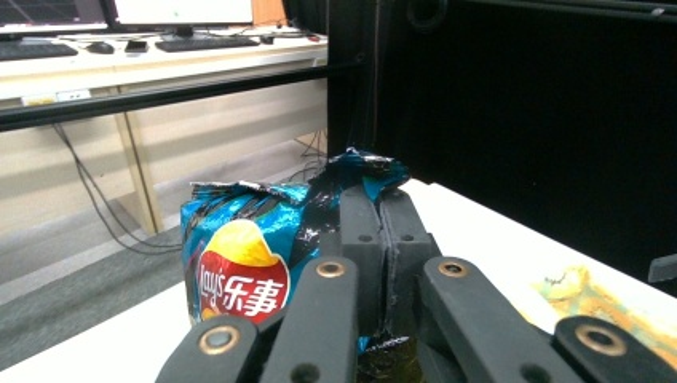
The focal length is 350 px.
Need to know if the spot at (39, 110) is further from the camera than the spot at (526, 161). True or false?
False
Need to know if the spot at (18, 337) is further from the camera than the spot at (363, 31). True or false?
False
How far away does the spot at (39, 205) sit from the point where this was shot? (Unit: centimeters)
About 115.1 cm
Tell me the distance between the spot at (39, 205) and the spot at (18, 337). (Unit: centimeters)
About 42.4 cm
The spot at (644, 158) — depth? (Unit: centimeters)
About 111.7 cm
